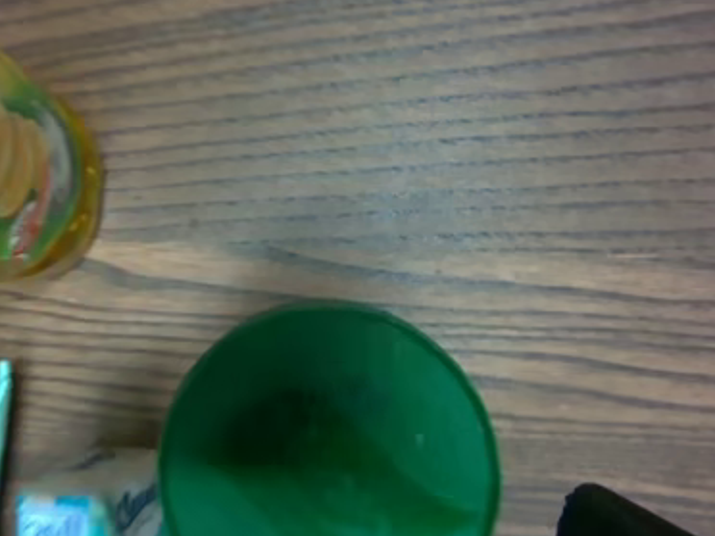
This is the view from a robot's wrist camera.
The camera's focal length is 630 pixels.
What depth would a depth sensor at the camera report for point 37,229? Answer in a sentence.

The z-distance from the camera to point 37,229 is 0.160 m.

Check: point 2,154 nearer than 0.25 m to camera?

Yep.

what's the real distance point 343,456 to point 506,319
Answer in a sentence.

The 3D distance between point 343,456 and point 506,319 comes to 0.102 m.

